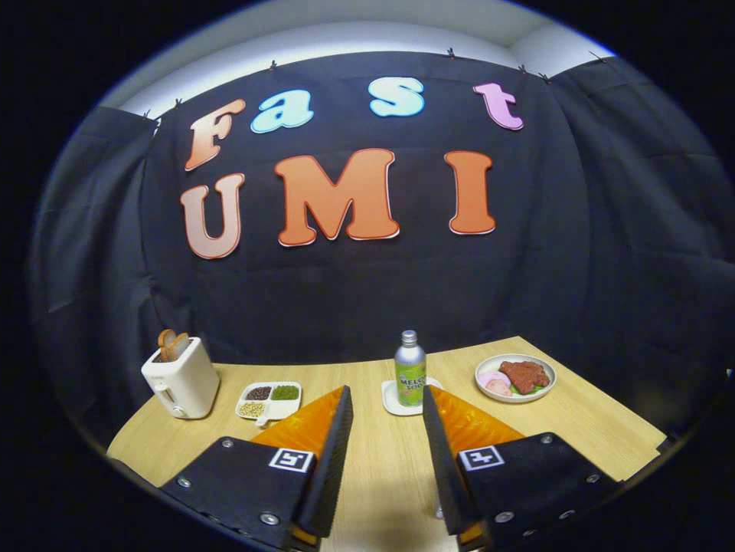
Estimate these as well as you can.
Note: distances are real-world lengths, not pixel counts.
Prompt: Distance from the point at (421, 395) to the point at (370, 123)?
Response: Around 82.6cm.

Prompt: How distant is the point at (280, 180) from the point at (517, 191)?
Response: Around 72.3cm.

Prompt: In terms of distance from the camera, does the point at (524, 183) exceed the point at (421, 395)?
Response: Yep.

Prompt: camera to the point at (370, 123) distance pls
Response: Around 61.5cm.

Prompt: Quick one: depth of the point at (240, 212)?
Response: Around 68.6cm.

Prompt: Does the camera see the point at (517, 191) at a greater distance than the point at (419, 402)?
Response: Yep.

